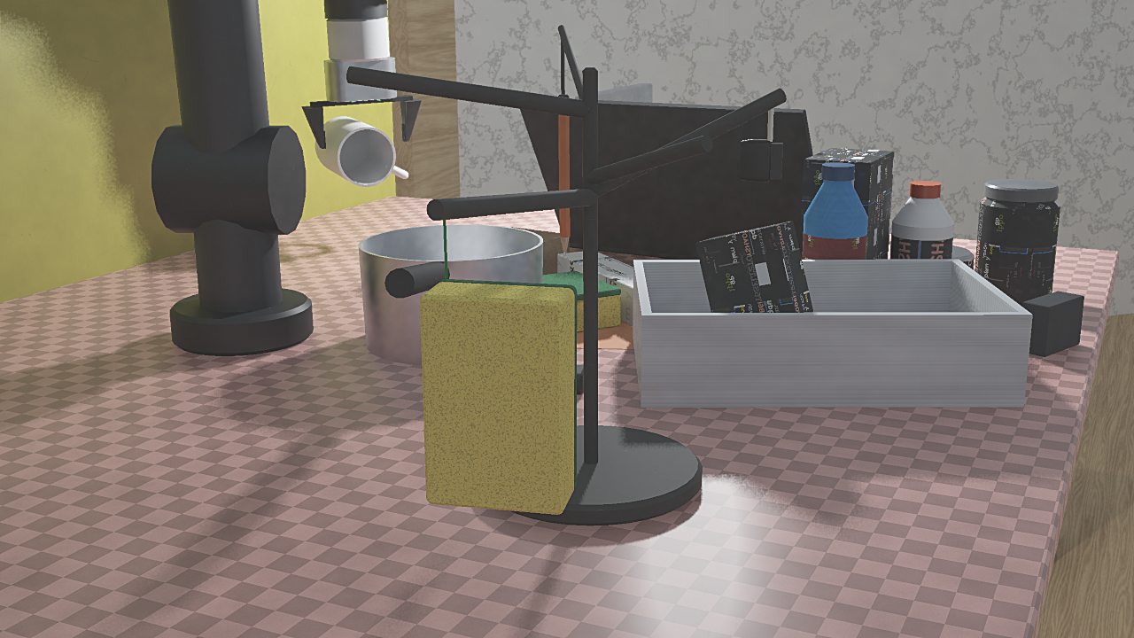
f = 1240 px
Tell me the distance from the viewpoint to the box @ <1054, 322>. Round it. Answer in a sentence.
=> The z-distance from the camera to the box @ <1054, 322> is 1.1 m.
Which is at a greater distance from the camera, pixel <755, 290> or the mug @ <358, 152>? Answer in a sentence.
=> Measured from the camera, the farther of pixel <755, 290> and the mug @ <358, 152> is the mug @ <358, 152>.
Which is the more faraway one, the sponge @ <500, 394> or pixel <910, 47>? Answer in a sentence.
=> Comparing pixel <910, 47> and the sponge @ <500, 394>, the more distant object is pixel <910, 47>.
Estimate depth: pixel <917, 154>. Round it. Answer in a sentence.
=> The distance between the lens and pixel <917, 154> is 4.4 m.
